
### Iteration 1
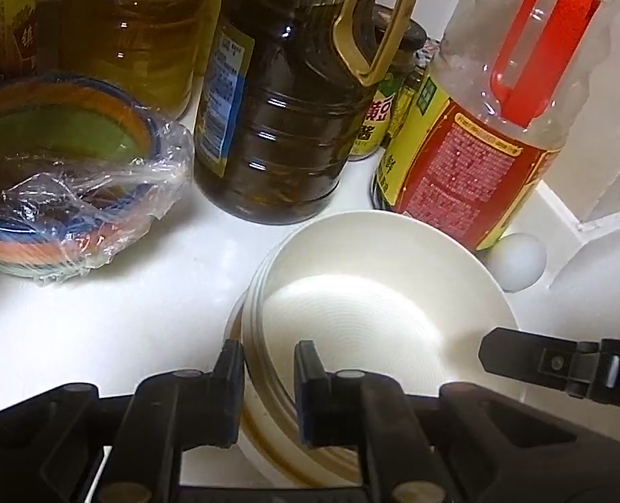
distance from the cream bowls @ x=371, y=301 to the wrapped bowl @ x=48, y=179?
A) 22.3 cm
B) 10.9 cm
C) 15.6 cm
C
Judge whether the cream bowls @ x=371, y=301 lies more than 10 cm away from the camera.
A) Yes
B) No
A
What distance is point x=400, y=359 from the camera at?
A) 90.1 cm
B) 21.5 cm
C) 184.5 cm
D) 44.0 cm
B
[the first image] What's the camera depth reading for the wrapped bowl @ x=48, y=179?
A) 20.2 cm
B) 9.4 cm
A

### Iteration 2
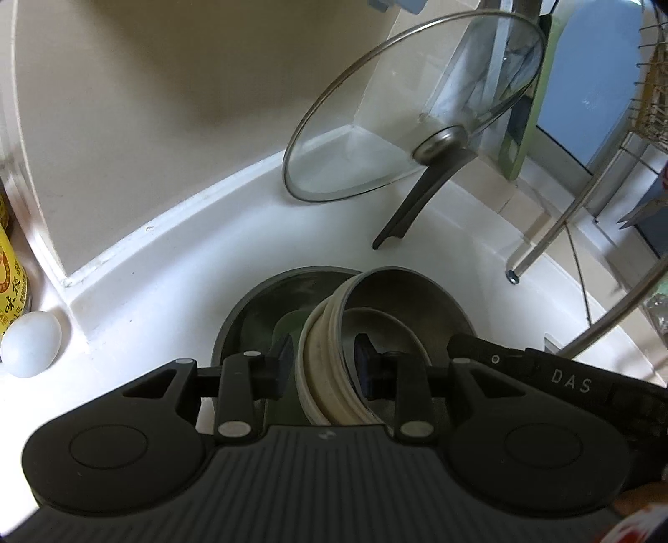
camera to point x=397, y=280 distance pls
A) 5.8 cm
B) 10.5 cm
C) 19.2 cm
C
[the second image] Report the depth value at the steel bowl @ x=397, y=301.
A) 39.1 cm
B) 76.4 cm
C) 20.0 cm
C
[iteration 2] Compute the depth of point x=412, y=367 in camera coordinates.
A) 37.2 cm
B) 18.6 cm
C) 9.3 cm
C
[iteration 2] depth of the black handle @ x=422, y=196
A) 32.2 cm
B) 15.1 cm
A
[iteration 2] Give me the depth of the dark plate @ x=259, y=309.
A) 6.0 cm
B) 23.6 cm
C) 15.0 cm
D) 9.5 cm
B
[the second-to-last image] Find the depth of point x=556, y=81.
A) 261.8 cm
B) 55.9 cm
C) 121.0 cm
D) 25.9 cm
D
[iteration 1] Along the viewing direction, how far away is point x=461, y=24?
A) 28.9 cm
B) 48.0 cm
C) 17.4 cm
A
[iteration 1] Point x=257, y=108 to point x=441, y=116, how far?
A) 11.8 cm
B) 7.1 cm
A
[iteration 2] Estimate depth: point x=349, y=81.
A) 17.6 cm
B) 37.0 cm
B
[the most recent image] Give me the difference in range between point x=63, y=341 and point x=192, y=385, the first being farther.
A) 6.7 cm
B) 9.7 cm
B
